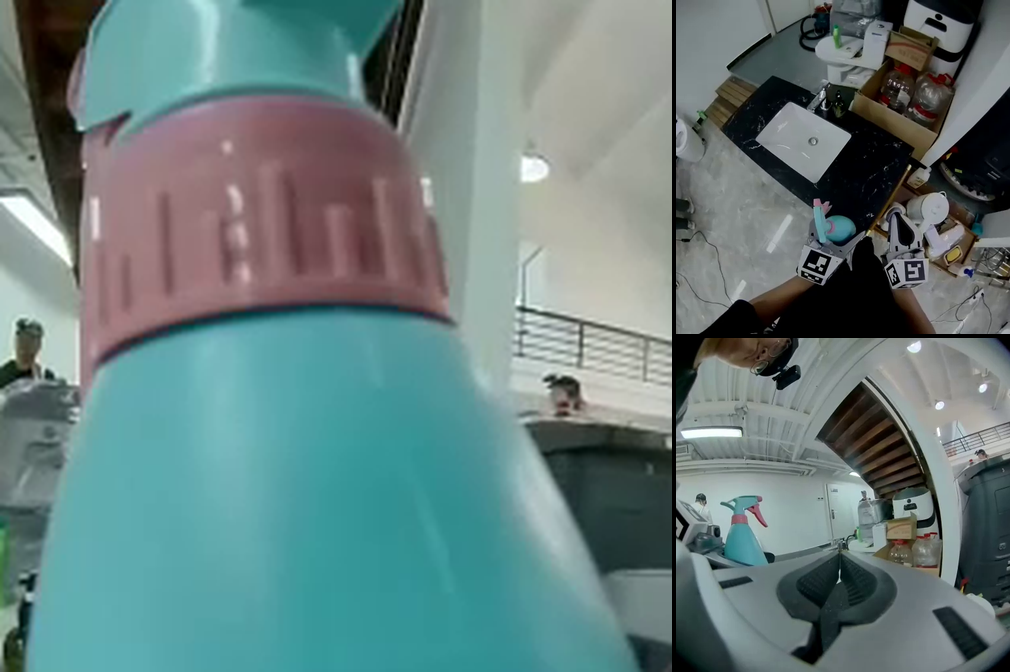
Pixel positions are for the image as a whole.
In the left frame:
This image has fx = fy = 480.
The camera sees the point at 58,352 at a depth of 159 in.
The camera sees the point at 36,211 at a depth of 111 in.
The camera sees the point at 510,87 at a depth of 37 in.
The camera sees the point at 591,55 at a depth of 193 in.
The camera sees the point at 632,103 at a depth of 210 in.
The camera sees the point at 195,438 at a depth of 2 in.
